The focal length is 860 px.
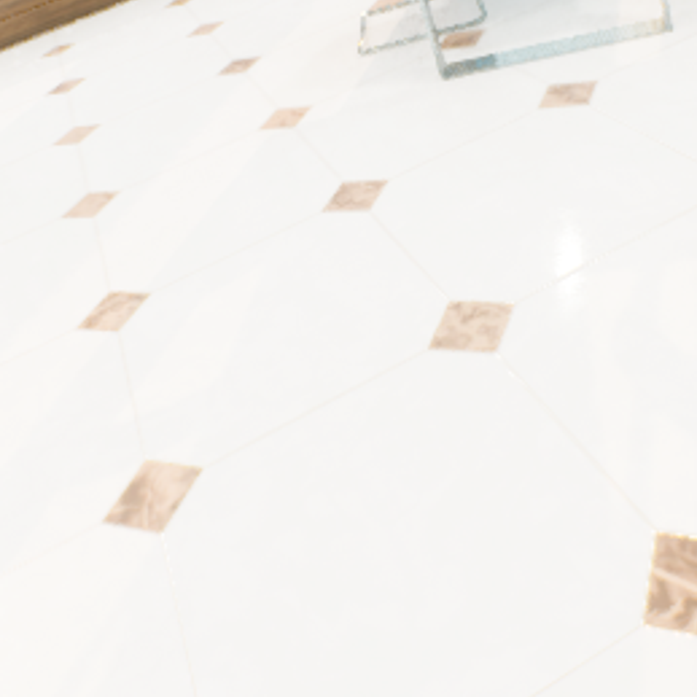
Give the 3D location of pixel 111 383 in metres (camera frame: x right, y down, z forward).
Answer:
(-0.57, 0.06, 2.20)

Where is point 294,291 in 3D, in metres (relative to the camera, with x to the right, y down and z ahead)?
(-0.13, -0.16, 2.24)

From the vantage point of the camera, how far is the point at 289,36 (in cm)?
379

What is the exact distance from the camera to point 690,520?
1425 mm

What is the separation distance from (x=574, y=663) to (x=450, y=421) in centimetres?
53

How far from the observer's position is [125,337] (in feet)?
7.65

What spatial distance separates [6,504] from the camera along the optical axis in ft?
6.55

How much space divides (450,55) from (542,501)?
2.04 meters

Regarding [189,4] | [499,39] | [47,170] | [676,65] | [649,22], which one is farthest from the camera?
[189,4]

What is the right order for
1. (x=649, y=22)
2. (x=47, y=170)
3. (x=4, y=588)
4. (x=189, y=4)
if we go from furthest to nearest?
(x=189, y=4), (x=47, y=170), (x=649, y=22), (x=4, y=588)

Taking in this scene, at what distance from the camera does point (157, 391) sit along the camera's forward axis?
2.12m

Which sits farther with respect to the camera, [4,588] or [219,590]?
[4,588]

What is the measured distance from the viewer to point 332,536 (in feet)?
5.38

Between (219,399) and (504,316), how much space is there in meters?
0.67

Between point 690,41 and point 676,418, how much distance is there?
5.18ft

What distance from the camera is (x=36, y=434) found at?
215 cm

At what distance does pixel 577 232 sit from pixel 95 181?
6.23ft

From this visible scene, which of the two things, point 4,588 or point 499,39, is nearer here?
point 4,588

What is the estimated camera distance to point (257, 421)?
76.0 inches

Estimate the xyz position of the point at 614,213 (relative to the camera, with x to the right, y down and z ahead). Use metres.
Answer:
(0.66, -0.34, 2.05)

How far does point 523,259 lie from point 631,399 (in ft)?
1.70

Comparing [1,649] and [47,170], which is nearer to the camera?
[1,649]

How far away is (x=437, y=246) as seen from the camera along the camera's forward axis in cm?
219
